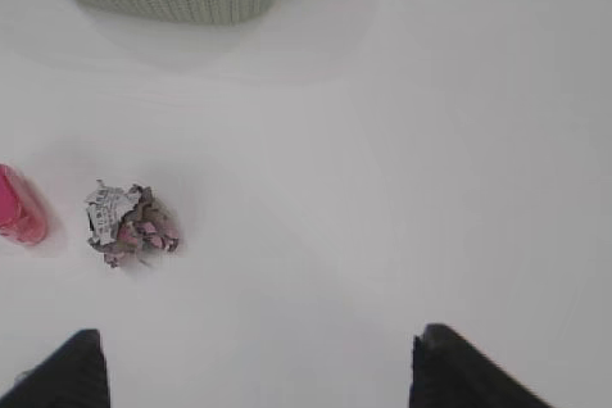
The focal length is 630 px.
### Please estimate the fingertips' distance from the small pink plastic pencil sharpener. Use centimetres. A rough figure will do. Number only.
21

